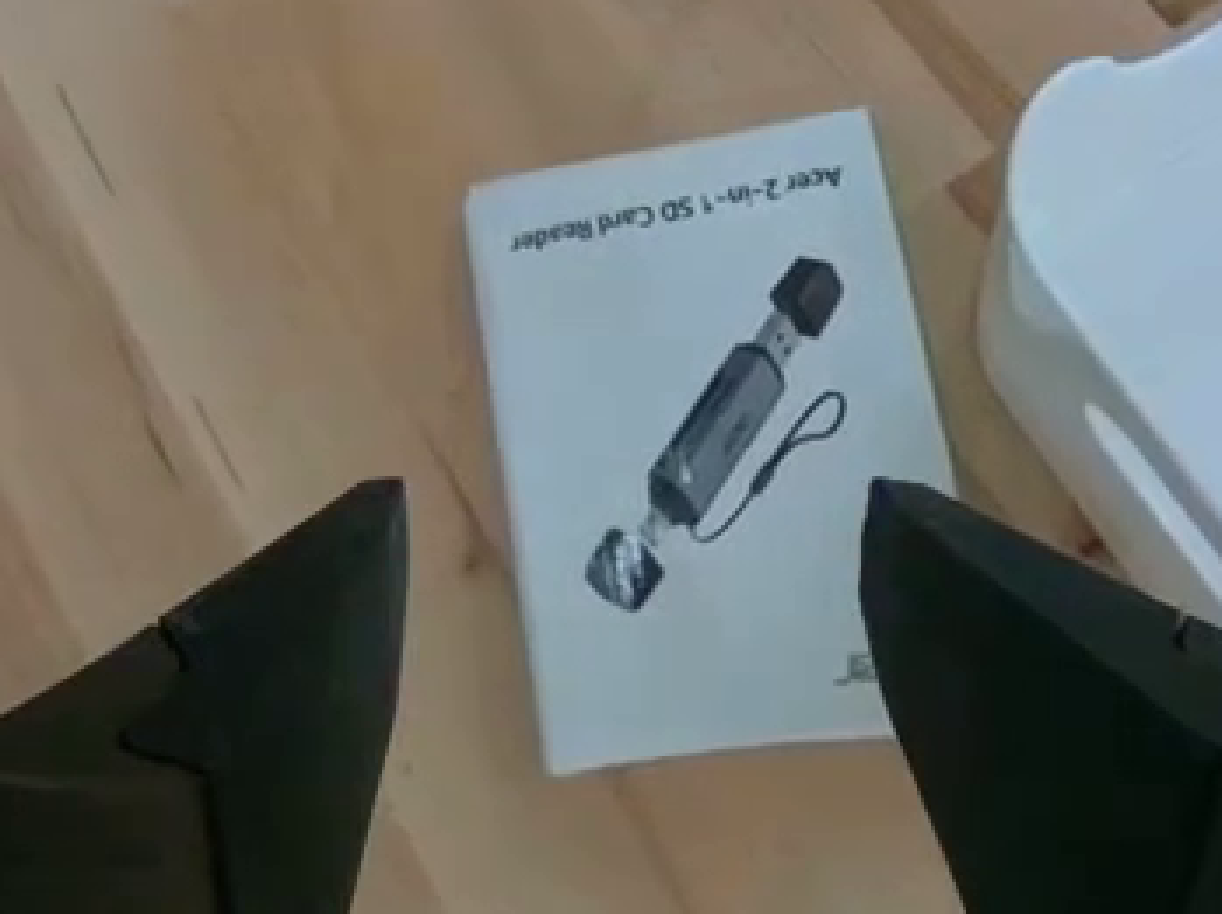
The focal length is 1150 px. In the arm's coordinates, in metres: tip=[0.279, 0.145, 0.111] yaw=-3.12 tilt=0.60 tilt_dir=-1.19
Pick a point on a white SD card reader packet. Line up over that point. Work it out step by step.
White SD card reader packet: pixel (712, 432)
Where the gripper would land: (743, 564)
Gap right in the picture ≈ -0.005 m
Gap up in the picture ≈ 0.025 m
Picture right, in the arm's axes = (cos(yaw), sin(yaw)) = (cos(-3.12), sin(-3.12)) = (-1.000, -0.022)
Picture up, in the arm's axes = (-sin(yaw), cos(yaw)) = (0.022, -1.000)
Move = gap right × picture right + gap up × picture up = -0.005 × (-1.000, -0.022) + 0.025 × (0.022, -1.000) = (0.006, -0.025) m
Goal = tip + move = (0.279, 0.145) + (0.006, -0.025) = (0.285, 0.120) m
Distance to move = √(0.006² + (-0.025)²) = 0.026 m
Already lined up (within 0.02 m)? 0.026 ≥ 0.02, so no
